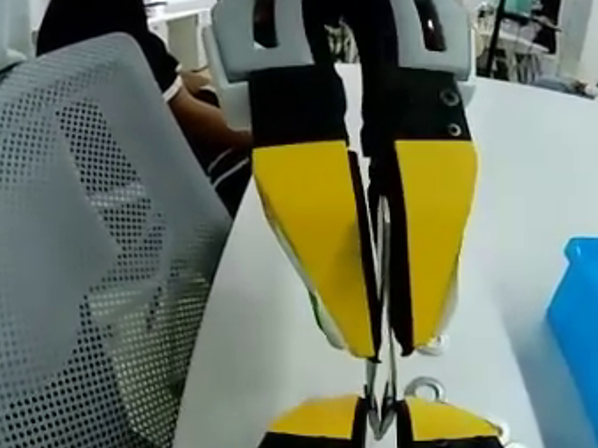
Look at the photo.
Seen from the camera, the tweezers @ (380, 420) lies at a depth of 107 mm.
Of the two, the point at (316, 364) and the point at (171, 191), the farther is the point at (171, 191).
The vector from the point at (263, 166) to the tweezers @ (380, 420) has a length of 87 mm.
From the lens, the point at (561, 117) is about 514 mm away.
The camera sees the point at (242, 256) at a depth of 239 mm.
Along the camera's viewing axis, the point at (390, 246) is 82 mm out.
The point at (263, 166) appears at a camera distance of 78 mm.
